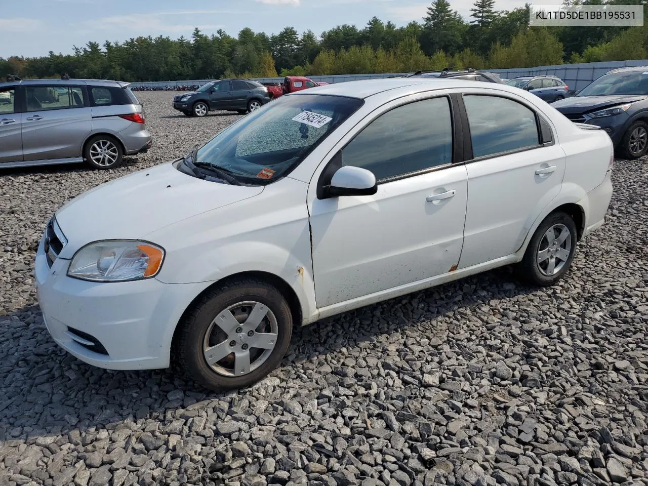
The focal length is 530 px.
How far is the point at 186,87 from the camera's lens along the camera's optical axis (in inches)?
2120

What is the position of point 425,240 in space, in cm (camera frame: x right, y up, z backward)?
(70, 2, -366)

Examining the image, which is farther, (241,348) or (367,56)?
(367,56)

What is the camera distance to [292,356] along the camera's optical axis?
365 cm

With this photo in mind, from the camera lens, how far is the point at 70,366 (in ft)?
11.6

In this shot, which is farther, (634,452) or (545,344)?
(545,344)

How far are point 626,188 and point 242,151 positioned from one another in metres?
6.76

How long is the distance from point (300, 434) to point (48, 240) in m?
2.05

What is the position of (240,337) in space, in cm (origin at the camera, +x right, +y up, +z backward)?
(-49, -56, -314)

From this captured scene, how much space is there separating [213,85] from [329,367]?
21.7 meters

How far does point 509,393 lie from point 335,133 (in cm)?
193

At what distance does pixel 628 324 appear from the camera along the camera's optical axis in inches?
157

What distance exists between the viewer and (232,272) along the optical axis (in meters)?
2.95

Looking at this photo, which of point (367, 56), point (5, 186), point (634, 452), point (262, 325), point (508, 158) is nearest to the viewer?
point (634, 452)

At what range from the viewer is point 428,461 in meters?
2.67

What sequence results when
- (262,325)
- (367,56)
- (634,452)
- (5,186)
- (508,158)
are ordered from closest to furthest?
1. (634,452)
2. (262,325)
3. (508,158)
4. (5,186)
5. (367,56)

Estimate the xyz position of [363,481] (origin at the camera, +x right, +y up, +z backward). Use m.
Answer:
(0.19, -1.15, -2.55)

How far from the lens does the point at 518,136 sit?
13.6ft

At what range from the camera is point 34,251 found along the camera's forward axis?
5.82 meters

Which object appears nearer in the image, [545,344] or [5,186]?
[545,344]

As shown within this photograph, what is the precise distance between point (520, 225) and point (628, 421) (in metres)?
1.66

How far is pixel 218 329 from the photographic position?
3082mm

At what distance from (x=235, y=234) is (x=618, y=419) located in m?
2.37
